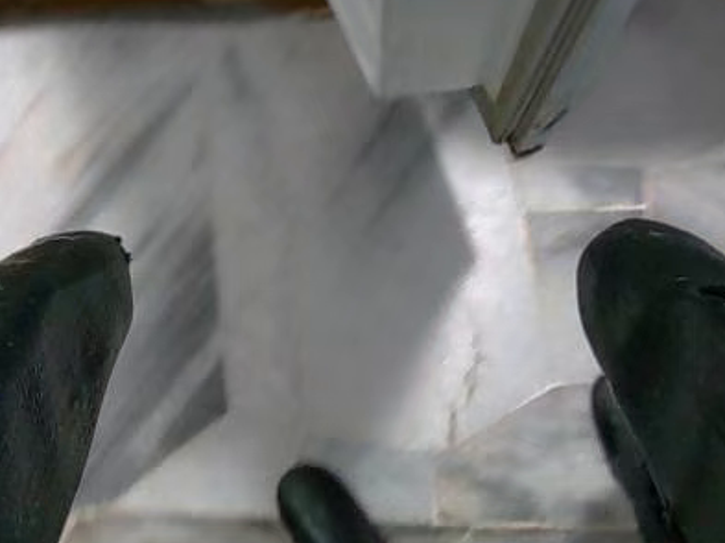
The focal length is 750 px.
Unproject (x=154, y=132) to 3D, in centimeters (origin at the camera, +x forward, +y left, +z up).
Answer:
(79.7, 22.8, 15.4)

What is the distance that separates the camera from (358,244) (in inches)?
29.74

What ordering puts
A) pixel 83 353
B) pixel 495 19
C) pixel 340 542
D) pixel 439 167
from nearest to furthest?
pixel 83 353, pixel 495 19, pixel 340 542, pixel 439 167

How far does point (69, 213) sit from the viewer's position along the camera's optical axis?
781mm

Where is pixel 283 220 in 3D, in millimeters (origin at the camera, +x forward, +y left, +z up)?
(766, 82, 54)

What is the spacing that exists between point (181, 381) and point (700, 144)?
60.4 cm

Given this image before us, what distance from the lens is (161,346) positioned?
745 mm

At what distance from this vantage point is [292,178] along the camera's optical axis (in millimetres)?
776

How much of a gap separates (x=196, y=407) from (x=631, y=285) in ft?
2.233

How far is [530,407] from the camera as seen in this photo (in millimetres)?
721

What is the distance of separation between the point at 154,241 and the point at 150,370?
13.4 centimetres

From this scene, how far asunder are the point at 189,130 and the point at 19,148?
19.3 cm

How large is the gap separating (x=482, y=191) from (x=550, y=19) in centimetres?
32.1

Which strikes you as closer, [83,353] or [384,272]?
[83,353]

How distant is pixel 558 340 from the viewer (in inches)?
28.87

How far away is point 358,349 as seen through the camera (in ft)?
2.405

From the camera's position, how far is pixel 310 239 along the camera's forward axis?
2.492 feet

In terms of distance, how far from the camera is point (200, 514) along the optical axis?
70.9cm

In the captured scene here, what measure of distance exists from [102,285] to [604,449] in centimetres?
69.3

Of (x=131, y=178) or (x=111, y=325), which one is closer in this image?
(x=111, y=325)

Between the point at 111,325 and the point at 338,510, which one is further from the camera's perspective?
the point at 338,510

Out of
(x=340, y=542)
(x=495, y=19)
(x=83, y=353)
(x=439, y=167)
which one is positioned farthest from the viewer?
(x=439, y=167)

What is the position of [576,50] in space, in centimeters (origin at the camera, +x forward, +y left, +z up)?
(48.6, -14.0, 14.5)
